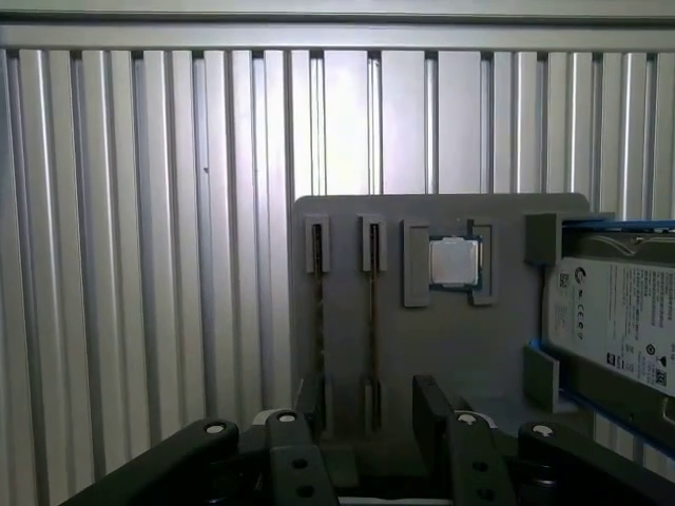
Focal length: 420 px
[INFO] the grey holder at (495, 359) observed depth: 29 centimetres
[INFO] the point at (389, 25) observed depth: 28 centimetres
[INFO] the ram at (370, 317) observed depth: 29 centimetres
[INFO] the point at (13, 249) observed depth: 28 centimetres
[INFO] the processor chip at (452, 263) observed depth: 28 centimetres
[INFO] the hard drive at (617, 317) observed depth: 22 centimetres
